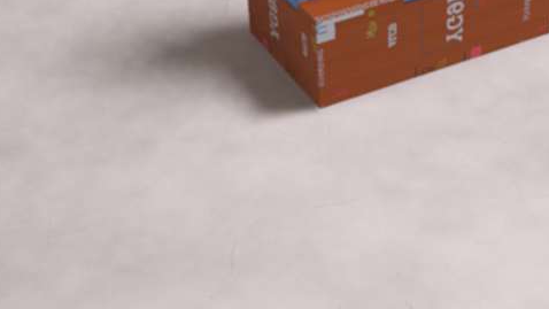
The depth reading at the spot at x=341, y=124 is 65.2cm.
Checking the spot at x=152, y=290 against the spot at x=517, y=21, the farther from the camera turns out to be the spot at x=517, y=21.
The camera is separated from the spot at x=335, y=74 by 65.5cm.
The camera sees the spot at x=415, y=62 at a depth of 67.7cm.
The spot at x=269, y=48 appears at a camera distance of 71.2cm.
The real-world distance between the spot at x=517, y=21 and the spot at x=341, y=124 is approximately 13.1cm.
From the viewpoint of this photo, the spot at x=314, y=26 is 63.3cm away.
